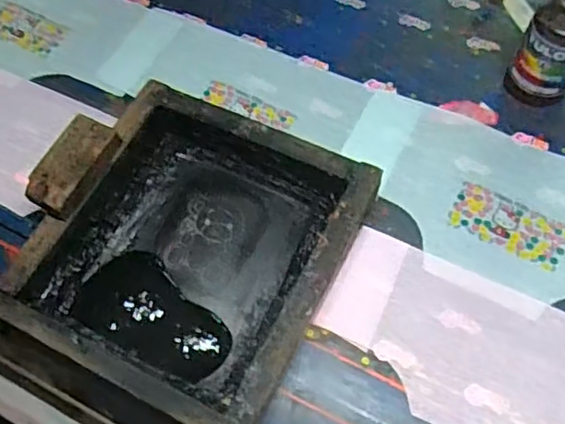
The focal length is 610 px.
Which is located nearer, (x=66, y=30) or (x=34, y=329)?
(x=34, y=329)

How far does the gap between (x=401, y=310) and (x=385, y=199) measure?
4.25 inches

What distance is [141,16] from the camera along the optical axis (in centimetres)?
69.3

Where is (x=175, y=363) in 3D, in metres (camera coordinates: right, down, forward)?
(-0.088, 0.124, 0.493)

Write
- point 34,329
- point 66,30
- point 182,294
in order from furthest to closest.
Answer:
1. point 66,30
2. point 182,294
3. point 34,329

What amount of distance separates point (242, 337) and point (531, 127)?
0.354m

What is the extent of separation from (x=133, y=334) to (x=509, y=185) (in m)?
0.369

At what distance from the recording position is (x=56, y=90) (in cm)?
65.4

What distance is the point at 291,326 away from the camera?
1.558 feet

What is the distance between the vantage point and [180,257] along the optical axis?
55.3cm

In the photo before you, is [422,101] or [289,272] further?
[422,101]

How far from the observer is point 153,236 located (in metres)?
0.559

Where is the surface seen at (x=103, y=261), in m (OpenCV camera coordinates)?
(-0.163, 0.045, 0.542)

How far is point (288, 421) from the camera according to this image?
482 millimetres

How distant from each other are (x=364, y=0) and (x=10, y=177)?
438 mm

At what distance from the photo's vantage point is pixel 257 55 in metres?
0.672

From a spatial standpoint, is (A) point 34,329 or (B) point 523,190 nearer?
(A) point 34,329

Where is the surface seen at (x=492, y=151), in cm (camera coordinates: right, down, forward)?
(20.1, -5.8, 60.5)

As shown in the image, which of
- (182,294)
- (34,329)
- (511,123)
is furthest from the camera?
(511,123)

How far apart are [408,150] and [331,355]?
21.7cm

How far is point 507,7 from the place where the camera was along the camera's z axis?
27.66 inches

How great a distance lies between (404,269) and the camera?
1.780 ft

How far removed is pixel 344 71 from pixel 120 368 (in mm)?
383
